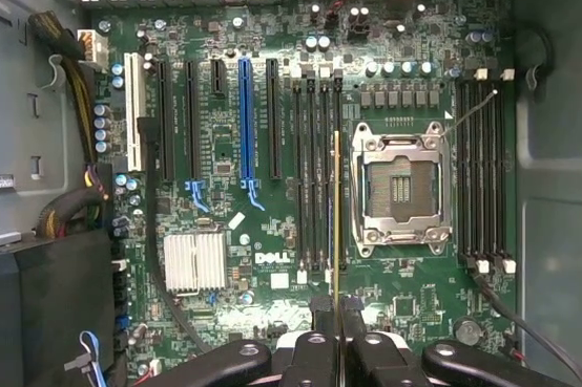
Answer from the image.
What would you say the width of the heatsink at 193,255 is? -> 4.5 cm
Can you tell how far the processor socket at 398,181 is from the camera? -> 31.8 cm
What distance is there between the heatsink at 193,255 and the processor socket at 398,181? -> 16.5 cm
